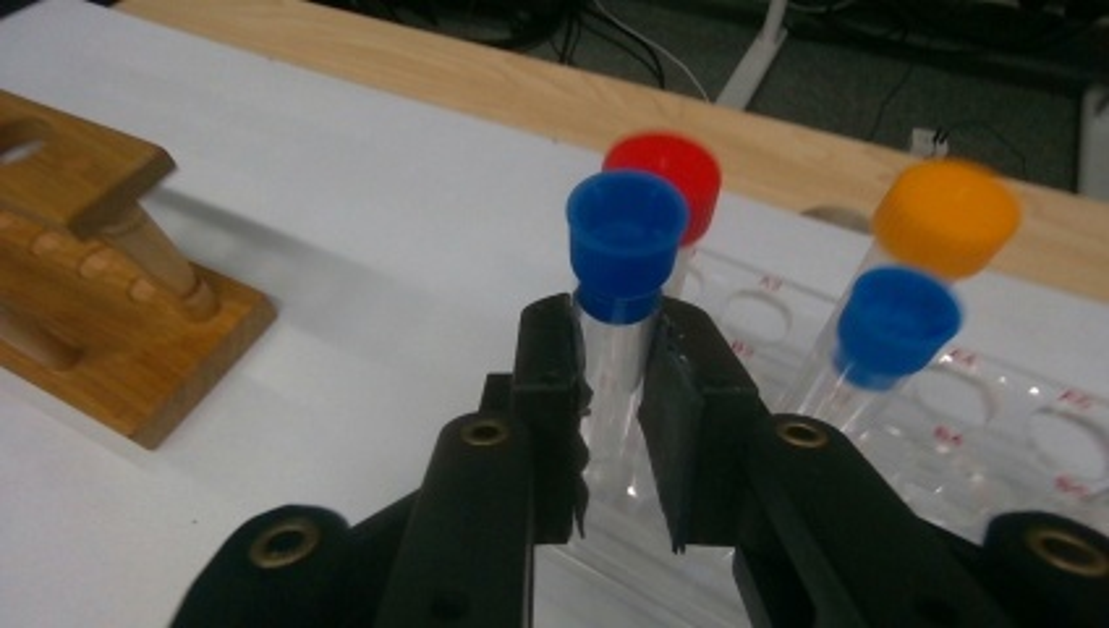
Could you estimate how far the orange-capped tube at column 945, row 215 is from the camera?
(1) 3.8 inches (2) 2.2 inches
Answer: 1
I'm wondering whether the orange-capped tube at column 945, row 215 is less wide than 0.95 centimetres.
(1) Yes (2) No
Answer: 2
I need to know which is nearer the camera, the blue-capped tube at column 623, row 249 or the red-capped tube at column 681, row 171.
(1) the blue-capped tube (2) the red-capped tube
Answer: 1
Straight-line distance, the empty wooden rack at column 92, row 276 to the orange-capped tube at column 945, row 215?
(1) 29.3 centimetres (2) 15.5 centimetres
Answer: 1
